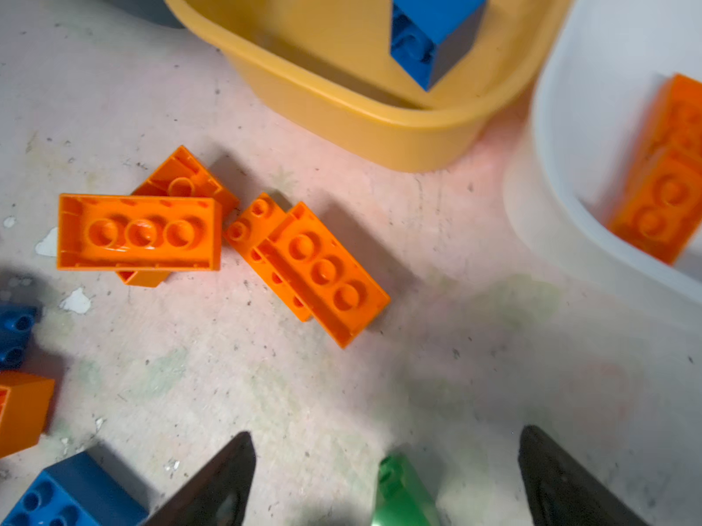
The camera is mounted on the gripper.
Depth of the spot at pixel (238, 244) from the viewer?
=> 17cm.
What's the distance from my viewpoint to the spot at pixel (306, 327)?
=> 17cm.
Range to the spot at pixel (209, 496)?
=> 7cm.
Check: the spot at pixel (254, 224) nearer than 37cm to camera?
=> Yes.
